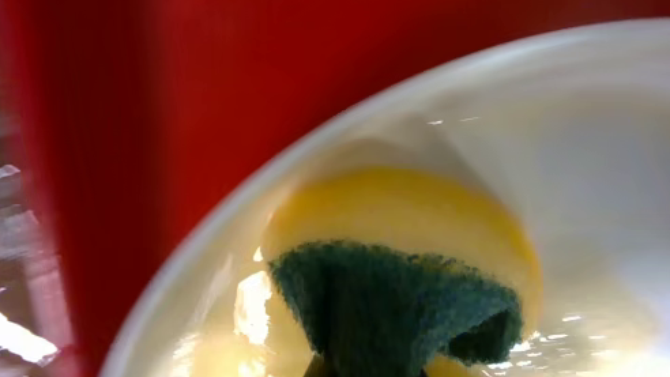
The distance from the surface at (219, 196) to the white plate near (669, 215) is 98 mm.
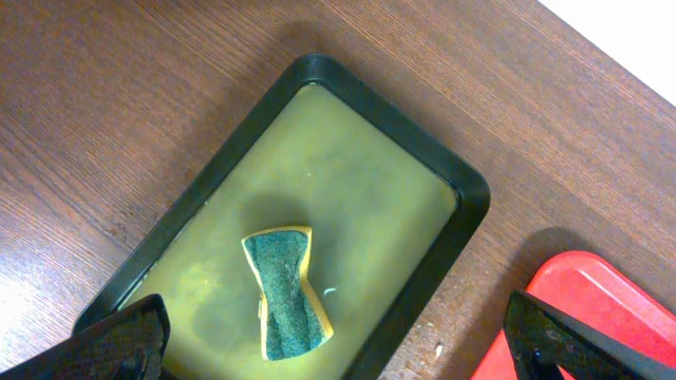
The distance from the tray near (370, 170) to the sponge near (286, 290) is 122 mm.
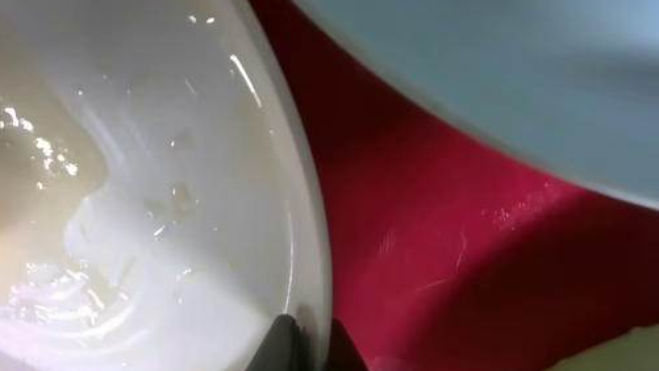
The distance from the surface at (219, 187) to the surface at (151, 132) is 19 mm.
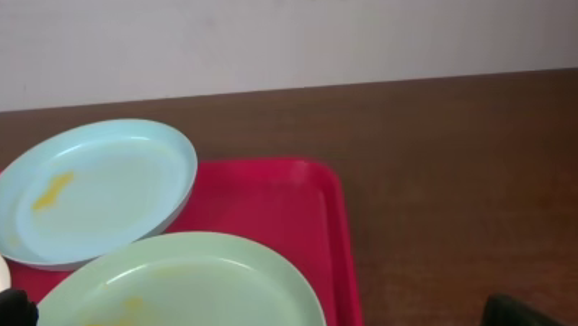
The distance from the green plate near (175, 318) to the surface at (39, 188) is 210 mm.
